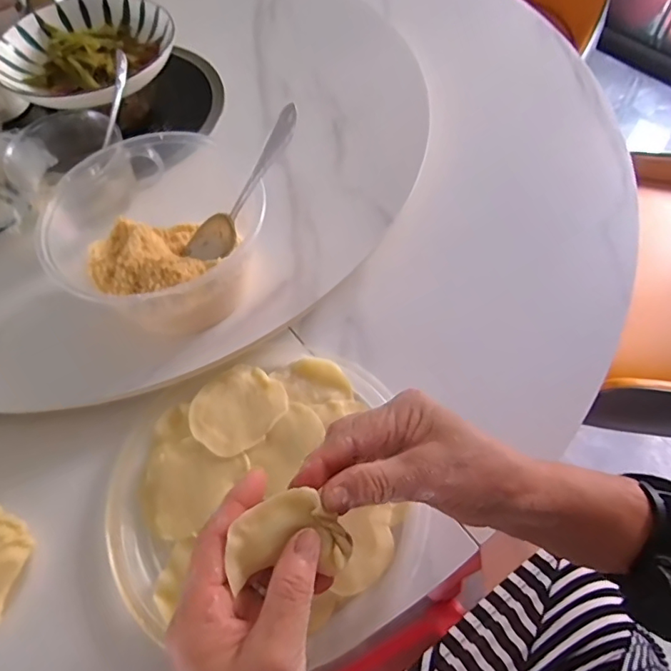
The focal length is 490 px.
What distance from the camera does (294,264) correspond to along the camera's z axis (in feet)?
1.507

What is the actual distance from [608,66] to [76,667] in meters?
2.669

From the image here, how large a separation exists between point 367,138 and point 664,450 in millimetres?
1095

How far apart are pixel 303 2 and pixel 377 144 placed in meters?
0.337

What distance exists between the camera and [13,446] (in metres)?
0.413

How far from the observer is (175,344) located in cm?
42.0

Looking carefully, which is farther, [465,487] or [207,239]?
[207,239]

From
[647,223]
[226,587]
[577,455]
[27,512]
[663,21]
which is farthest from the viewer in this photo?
[663,21]

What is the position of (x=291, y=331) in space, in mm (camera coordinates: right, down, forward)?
(-41, -4, 460)

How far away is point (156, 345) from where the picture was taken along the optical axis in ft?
1.378

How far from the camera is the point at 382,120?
546 mm

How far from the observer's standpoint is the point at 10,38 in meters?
0.522

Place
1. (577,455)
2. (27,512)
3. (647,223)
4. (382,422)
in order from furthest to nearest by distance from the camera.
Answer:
(577,455) > (647,223) > (27,512) > (382,422)

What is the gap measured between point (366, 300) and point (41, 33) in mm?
462

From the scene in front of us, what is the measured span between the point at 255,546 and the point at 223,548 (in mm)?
16

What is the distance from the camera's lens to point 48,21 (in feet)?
1.768

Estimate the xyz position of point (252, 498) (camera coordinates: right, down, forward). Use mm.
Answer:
(-47, 91, 277)

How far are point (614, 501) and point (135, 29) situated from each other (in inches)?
25.25

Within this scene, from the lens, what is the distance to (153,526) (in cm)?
37.0

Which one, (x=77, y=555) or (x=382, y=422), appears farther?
(x=77, y=555)

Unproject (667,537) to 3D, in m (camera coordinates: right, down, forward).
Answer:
(0.196, 0.119, 0.292)

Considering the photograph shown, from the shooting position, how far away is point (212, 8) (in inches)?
26.94

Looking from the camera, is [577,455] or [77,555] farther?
[577,455]
